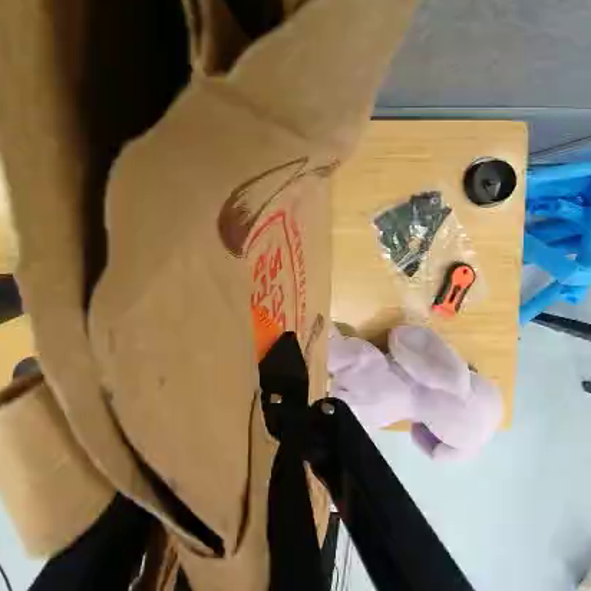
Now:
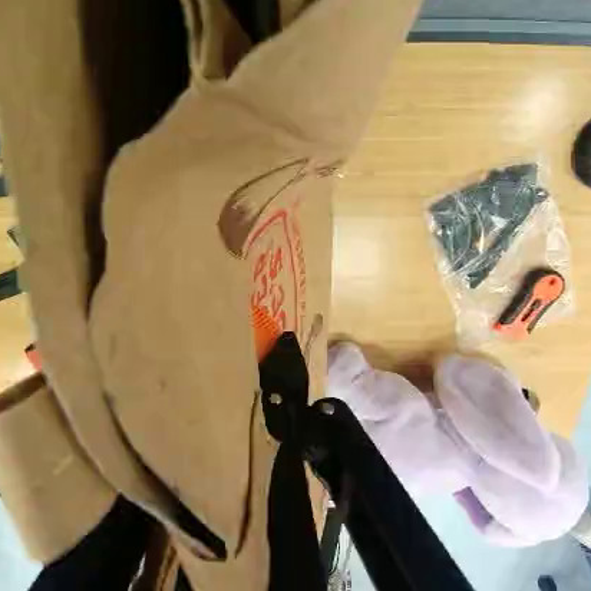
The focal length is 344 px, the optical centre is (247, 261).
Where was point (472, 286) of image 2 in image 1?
[409, 275]
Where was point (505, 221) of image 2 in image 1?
[426, 229]
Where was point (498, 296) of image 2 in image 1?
[429, 283]
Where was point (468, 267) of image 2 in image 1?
[404, 261]
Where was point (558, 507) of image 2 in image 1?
[477, 412]
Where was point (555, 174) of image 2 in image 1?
[454, 197]
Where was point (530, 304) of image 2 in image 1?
[452, 289]
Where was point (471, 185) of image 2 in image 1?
[399, 205]
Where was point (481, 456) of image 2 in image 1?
[419, 383]
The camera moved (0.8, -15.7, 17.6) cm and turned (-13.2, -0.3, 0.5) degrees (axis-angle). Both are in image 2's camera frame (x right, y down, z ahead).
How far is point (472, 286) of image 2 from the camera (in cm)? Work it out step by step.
Match in image 1: (409, 275)
Lens distortion: small
Without the rotation = (409, 275) rotated by (13.2, 0.3, -0.5) degrees = (414, 193)
Disparity in y = 193 - 286 = -93 px
Pixels from centre = 193 - 261 = -68 px
Depth = (focal length * move down - pixels from centre * move ahead) / disparity = (344 * (-15.7) - (-68) * 17.6) / (-93) = (-5400.8 - (-1196.8)) / (-93) = -4204 / (-93) = 45.2 cm
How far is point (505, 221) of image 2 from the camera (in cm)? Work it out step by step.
Match in image 1: (426, 229)
Lens distortion: small
Without the rotation = (426, 229) rotated by (13.2, 0.3, -0.5) degrees = (437, 144)
Disparity in y = 144 - 221 = -77 px
Pixels from centre = 144 - 261 = -117 px
Depth = (focal length * move down - pixels from centre * move ahead) / disparity = (344 * (-15.7) - (-117) * 17.6) / (-77) = (-5400.8 - (-2059.2)) / (-77) = -3341.6 / (-77) = 43.4 cm
